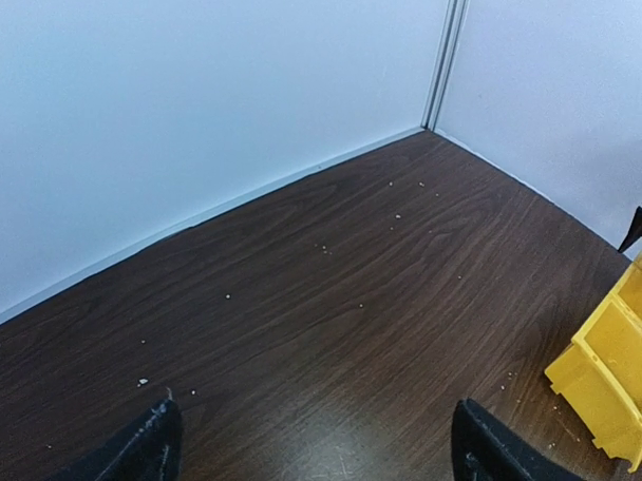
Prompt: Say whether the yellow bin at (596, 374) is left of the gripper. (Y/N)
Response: N

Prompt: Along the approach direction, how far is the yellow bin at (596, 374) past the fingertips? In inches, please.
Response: 5.0 inches

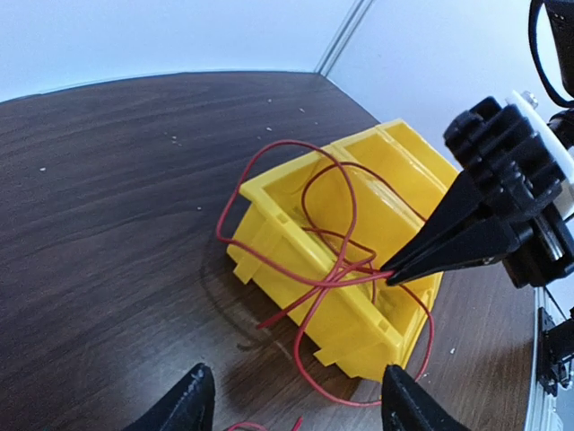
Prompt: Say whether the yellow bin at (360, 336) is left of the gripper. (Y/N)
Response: N

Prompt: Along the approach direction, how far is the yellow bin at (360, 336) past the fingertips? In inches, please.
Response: 2.8 inches

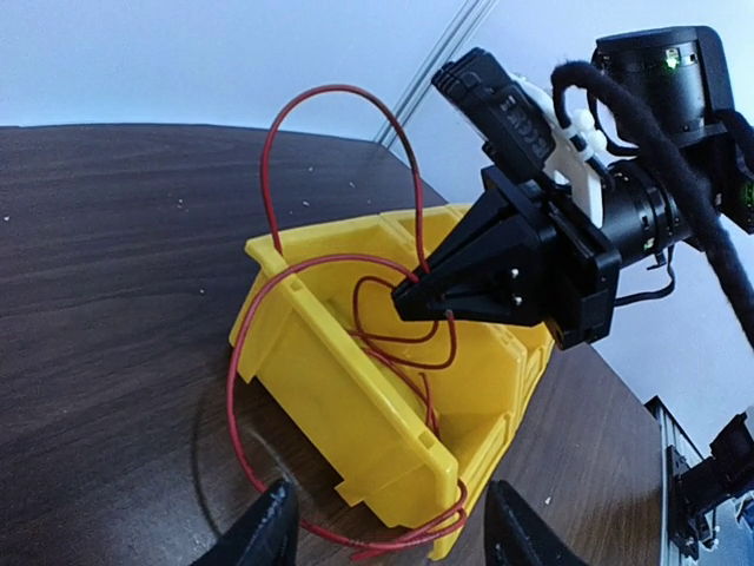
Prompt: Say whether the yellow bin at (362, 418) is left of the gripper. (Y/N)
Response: Y

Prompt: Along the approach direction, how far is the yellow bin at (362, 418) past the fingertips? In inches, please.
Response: 2.8 inches

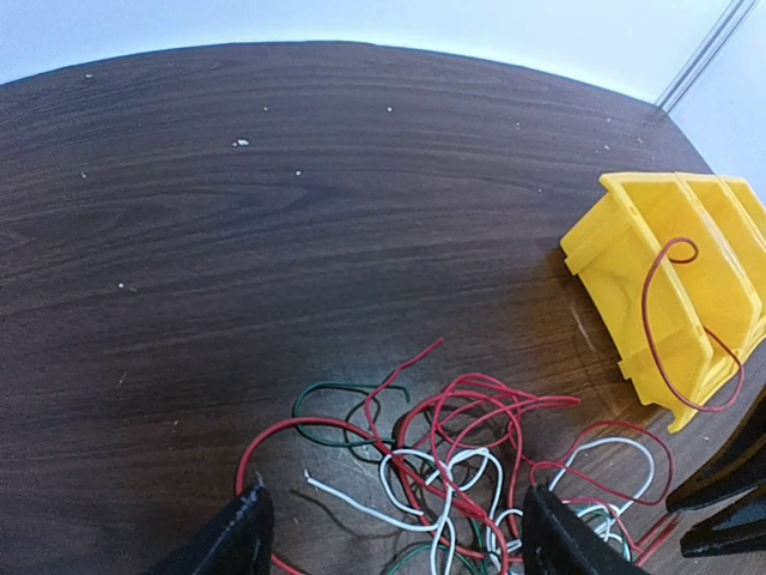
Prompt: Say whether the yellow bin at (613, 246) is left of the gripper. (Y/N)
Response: N

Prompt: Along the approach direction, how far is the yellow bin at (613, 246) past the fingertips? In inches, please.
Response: 7.3 inches

